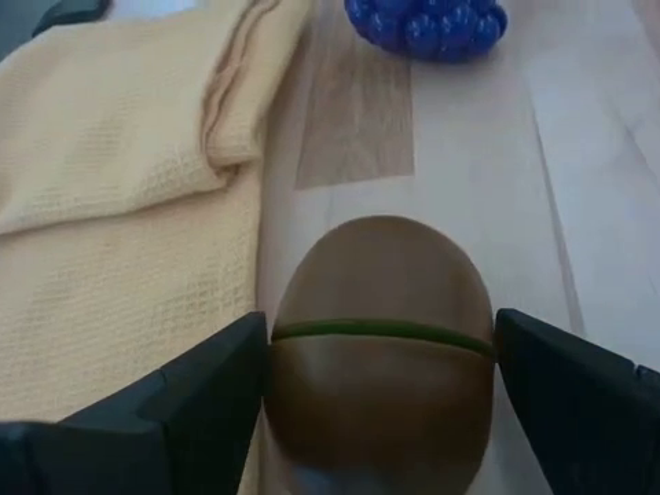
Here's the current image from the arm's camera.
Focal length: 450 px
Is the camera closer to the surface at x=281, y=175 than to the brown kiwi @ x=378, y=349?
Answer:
no
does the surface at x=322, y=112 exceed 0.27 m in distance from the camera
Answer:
no
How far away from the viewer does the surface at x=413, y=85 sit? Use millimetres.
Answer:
about 184 mm
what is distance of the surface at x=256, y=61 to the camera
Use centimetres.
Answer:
about 18 cm
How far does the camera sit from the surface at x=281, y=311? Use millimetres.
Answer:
about 99 mm
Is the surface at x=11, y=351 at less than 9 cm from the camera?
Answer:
no
